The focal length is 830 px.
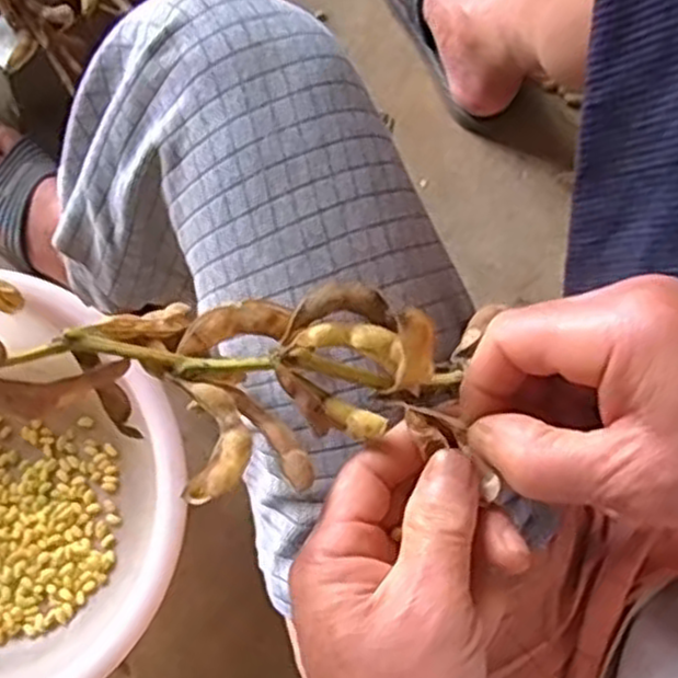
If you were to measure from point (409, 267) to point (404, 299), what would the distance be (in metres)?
0.014

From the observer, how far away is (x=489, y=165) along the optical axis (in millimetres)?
855

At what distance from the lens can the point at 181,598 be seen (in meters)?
0.730

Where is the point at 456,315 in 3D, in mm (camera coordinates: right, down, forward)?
(49, -9, 366)

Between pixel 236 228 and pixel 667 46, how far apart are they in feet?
0.769

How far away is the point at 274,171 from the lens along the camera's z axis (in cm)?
33.0

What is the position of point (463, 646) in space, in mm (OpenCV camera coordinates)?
(40, 100, 266)

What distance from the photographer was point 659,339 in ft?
0.838

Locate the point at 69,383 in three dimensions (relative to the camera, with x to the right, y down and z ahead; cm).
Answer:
(-10.1, 1.7, 30.0)

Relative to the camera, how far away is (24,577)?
0.693 meters

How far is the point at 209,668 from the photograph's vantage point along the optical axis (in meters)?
0.726

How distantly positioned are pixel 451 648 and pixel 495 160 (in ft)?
2.181

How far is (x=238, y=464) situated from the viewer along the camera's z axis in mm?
285

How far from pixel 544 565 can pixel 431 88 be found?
62.0cm

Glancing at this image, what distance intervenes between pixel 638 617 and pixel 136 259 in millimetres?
281

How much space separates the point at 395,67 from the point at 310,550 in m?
0.687

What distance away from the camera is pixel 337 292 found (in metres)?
0.317

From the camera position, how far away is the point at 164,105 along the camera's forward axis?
1.119ft
